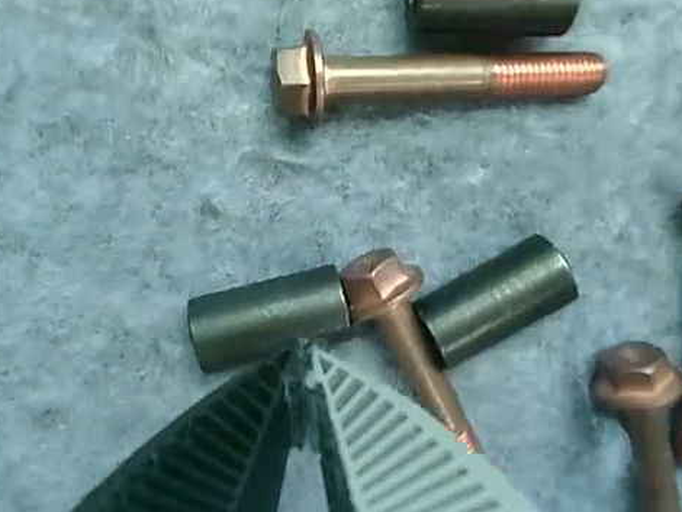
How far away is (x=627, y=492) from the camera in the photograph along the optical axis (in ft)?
0.57

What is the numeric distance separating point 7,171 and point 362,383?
0.299ft

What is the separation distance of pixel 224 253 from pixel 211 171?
19 mm

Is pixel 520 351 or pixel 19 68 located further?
pixel 520 351

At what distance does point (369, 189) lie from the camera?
0.15m

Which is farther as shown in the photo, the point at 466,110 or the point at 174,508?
the point at 466,110

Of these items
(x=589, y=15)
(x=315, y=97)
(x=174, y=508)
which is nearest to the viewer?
(x=174, y=508)

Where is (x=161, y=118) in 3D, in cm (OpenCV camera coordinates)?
(-4.0, -3.1, 14.6)

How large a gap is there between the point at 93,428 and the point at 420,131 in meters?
0.10

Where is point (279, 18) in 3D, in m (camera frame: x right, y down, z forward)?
(-0.014, -0.053, 0.148)

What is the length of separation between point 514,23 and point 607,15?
32 mm

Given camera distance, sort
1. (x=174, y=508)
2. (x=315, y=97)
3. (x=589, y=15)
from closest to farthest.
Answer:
(x=174, y=508) → (x=315, y=97) → (x=589, y=15)

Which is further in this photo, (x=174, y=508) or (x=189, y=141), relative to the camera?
(x=189, y=141)

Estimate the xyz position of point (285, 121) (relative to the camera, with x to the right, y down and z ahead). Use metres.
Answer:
(-0.013, -0.031, 0.150)

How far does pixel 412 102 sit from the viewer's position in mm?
148

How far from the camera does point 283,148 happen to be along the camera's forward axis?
151 mm

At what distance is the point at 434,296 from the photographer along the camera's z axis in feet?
0.49

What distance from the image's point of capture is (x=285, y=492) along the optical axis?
0.16m

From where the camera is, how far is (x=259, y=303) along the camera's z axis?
0.14 metres

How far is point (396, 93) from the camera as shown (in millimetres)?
144

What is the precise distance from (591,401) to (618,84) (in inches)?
3.11

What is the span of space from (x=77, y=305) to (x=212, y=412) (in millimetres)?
55

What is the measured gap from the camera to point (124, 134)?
145 millimetres
